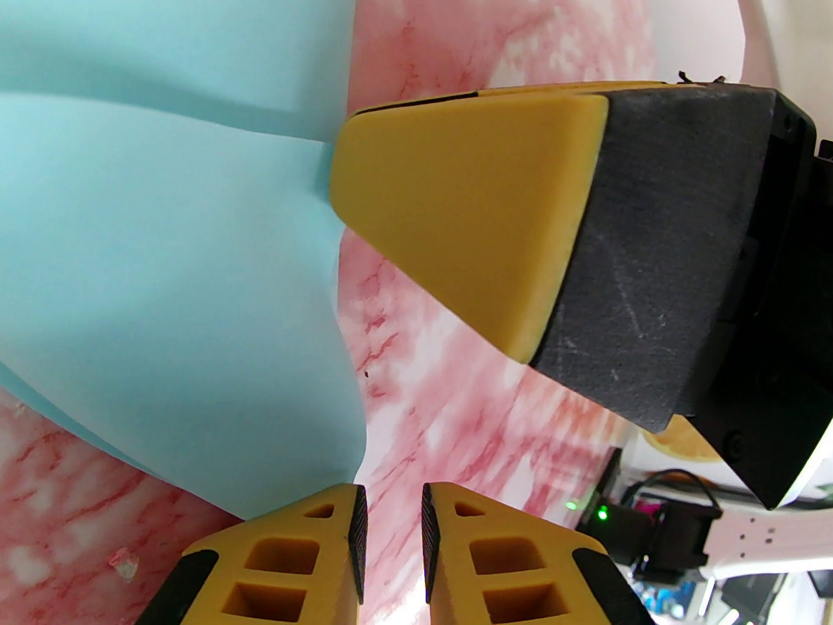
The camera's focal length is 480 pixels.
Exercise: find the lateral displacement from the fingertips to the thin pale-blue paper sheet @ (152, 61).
0.029 m to the left, roughly.
